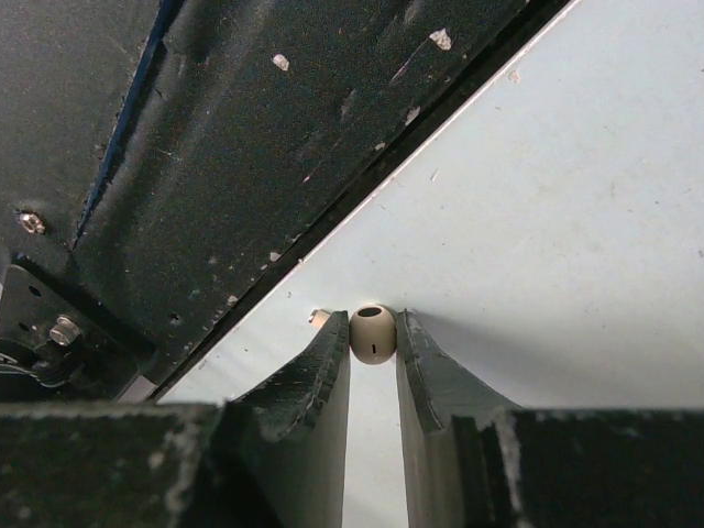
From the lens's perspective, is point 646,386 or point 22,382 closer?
point 646,386

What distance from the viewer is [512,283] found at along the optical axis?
12.6cm

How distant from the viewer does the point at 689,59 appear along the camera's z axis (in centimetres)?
8.2

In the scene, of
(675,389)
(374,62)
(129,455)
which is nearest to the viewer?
(129,455)

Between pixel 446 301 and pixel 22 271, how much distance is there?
0.616 ft

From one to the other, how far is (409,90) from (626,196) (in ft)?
0.175

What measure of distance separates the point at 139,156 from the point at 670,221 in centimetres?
14.5

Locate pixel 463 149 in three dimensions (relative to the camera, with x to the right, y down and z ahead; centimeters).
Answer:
(2.6, -2.7, 10.9)

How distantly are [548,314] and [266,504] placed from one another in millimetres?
103

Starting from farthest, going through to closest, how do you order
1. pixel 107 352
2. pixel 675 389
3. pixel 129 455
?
pixel 107 352 > pixel 675 389 > pixel 129 455

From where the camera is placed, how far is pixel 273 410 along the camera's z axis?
0.074 m

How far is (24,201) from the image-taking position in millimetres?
183

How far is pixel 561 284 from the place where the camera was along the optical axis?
0.120 m

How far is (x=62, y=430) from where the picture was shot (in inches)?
1.33

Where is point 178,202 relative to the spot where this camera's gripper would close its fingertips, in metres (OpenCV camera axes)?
(-0.062, -0.037, 0.005)

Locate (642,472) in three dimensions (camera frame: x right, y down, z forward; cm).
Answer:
(1.9, 1.4, 3.0)

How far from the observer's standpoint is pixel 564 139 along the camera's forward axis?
3.90 inches

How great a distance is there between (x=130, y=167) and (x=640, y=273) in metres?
0.149

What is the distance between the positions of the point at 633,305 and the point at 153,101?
0.138 m

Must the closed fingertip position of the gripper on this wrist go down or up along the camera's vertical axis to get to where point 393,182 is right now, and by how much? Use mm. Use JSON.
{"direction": "up", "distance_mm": 39}

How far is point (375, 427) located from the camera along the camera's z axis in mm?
194

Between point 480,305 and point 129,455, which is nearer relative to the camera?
point 129,455

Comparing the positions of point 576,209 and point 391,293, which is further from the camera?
point 391,293

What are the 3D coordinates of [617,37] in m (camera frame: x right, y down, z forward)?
(0.049, -0.042, 0.085)

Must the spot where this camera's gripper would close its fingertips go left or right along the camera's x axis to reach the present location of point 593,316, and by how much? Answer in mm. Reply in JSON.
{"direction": "right", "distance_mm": 57}

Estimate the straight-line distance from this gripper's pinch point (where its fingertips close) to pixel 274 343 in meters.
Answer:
0.053

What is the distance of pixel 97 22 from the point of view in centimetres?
12.3
